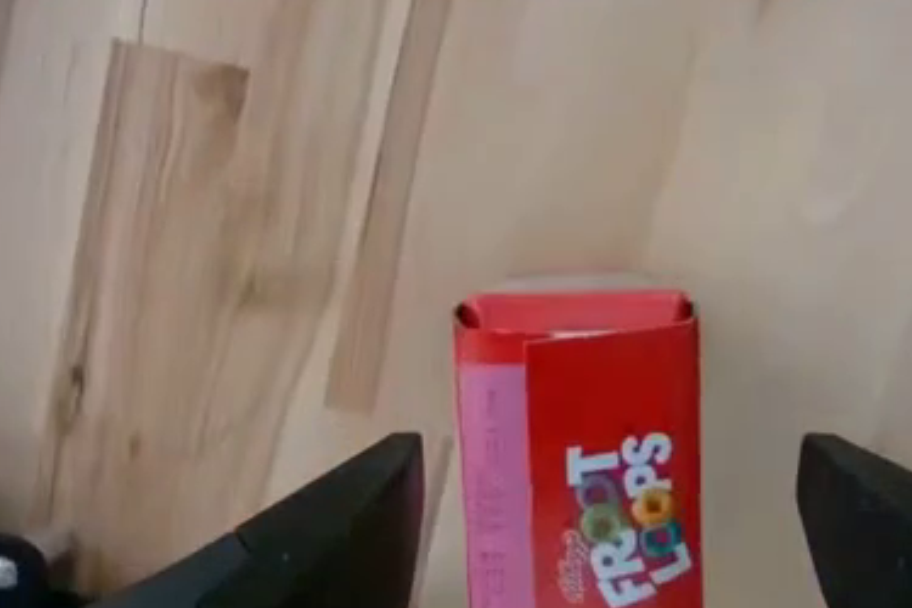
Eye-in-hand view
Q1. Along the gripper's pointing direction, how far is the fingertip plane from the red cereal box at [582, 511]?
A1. 0.017 meters.

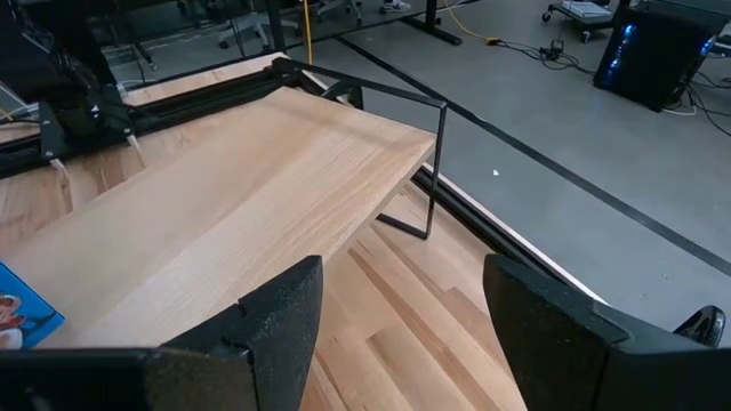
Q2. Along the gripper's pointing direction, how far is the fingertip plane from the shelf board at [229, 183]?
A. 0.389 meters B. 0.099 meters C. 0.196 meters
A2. C

